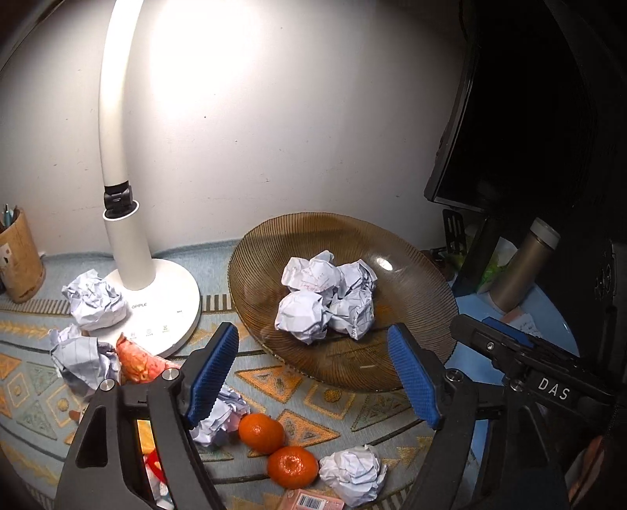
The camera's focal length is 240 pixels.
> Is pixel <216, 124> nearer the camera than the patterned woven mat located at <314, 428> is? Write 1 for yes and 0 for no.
0
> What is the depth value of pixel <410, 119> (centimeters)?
29.3 cm
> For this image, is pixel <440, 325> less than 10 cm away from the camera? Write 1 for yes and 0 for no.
0
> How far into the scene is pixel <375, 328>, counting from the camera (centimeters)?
29.6 cm
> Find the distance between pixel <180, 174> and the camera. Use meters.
0.255 m
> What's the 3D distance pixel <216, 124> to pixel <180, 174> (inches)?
3.0 in
